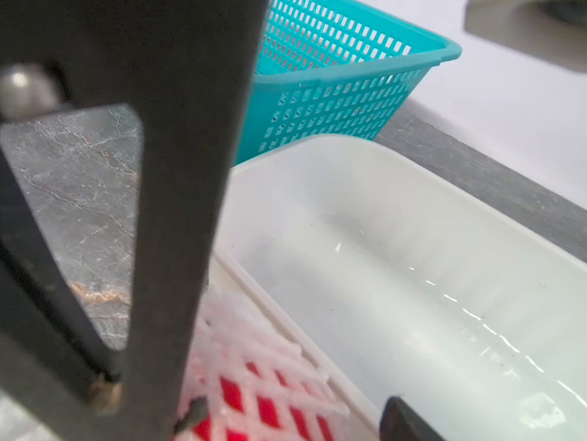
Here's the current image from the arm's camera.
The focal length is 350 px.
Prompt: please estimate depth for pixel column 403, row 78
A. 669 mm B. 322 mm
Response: B.

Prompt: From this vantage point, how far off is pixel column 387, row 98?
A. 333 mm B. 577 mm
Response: A.

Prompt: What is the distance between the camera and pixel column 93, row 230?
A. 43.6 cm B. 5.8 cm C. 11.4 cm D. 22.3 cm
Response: D.

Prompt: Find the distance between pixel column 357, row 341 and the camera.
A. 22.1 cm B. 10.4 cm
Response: A.

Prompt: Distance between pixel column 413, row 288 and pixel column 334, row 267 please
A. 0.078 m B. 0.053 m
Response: B.

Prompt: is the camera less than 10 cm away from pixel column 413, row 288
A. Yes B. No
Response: B.

